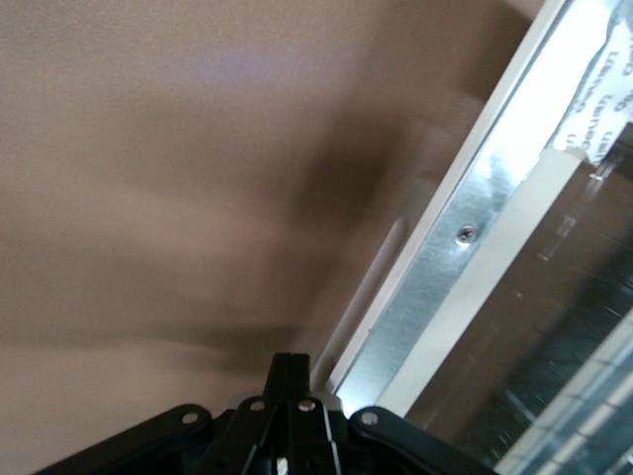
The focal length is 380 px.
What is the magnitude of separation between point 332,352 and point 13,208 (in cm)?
12.2

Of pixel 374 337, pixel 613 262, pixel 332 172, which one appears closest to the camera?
pixel 374 337

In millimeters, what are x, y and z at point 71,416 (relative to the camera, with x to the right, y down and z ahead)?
(-113, 81, 171)

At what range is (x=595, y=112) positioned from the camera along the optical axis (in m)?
0.110

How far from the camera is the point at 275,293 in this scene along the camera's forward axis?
16.7 cm

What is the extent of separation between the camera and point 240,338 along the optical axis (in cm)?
17.4

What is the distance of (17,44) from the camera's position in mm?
109

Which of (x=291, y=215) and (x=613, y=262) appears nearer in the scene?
(x=291, y=215)

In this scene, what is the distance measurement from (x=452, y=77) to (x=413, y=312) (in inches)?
3.50

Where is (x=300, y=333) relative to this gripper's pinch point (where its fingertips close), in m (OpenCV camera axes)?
(0.000, -0.008, 0.025)

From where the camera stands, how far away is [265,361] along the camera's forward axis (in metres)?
0.183

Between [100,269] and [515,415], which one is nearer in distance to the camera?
[100,269]

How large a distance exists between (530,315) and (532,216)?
0.098 metres

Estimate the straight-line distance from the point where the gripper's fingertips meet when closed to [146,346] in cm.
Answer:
6.7

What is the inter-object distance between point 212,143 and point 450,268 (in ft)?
0.301

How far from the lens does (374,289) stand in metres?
0.149

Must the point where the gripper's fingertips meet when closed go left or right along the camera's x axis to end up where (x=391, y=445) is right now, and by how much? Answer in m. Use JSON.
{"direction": "right", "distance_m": 0.026}

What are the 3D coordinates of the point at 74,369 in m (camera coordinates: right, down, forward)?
(-0.105, 0.056, 0.161)

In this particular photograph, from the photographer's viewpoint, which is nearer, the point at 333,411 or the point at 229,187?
the point at 333,411

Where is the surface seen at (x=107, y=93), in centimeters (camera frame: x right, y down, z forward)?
(-6.8, -4.6, 11.9)

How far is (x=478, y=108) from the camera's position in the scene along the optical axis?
15.1 centimetres

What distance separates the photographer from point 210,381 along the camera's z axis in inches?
7.12

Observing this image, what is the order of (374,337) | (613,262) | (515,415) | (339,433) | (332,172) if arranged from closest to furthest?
(339,433) < (374,337) < (332,172) < (613,262) < (515,415)

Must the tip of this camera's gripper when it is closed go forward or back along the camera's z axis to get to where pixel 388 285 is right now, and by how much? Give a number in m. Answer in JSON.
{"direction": "back", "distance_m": 0.030}

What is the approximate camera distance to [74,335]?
154 mm

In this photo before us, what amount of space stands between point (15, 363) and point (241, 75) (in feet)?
0.478

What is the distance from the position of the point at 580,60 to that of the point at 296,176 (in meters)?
0.094
